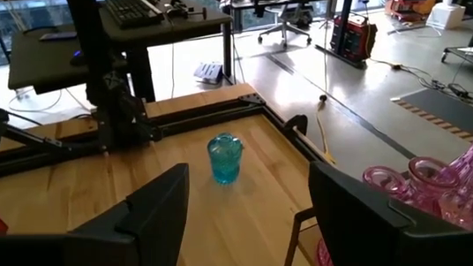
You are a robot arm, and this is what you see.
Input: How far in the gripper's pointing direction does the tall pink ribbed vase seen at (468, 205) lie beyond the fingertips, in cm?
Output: 13.2 cm.
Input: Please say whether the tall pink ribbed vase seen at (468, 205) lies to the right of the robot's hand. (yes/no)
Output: Yes.
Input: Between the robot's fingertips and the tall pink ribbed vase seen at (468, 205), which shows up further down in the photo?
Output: The tall pink ribbed vase seen at (468, 205).
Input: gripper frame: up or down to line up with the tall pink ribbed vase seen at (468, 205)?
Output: Down.
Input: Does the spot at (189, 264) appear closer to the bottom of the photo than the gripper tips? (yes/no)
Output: Yes.
